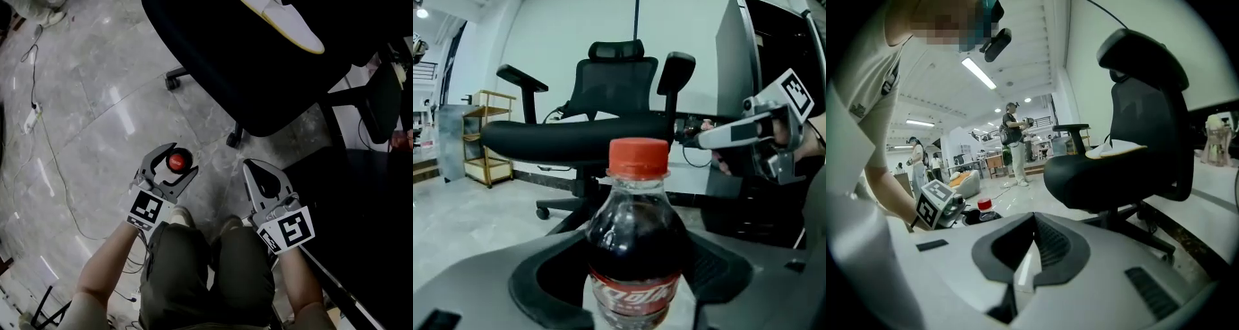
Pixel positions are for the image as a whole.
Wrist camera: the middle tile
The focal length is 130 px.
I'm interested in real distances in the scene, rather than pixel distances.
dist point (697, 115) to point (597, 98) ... 67.1 cm
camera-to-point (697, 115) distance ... 80.6 cm
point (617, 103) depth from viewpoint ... 70.9 cm
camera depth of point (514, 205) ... 77.7 cm
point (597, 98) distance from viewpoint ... 73.0 cm
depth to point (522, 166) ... 115.2 cm
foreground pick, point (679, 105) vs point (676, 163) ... point (676, 163)
